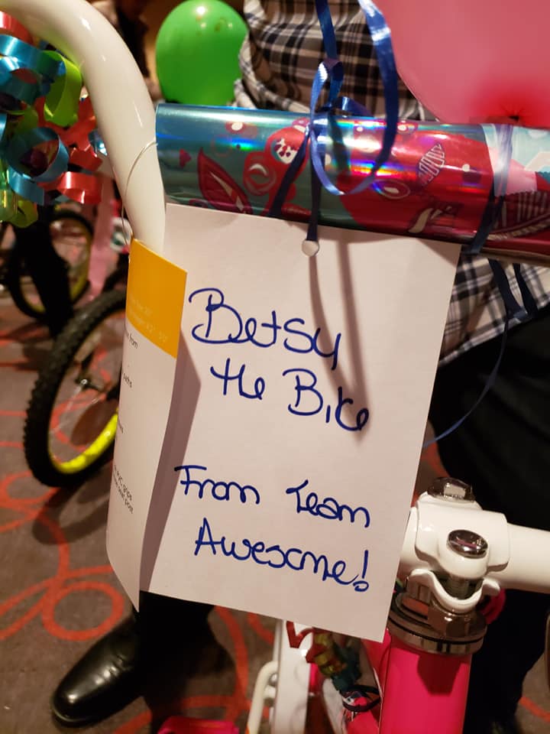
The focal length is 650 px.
depth order the handwritten note at (286, 419) vs the teal curling ribbon at (45, 177) - farther = The teal curling ribbon.
viewer distance to the point at (203, 418) = 14.3 in.
the point at (296, 125) distance from lens = 12.7 in.
viewer distance to the point at (546, 200) = 12.5 in.
distance camera to the point at (215, 550) = 14.9 in.
real distance the teal curling ribbon at (45, 177) to the handwritten note at (286, 419) = 9.1 in.
the point at (546, 200) → the point at (215, 550) length = 10.2 in.
estimated 3D distance, the point at (203, 418) to the point at (296, 125) = 6.4 in.
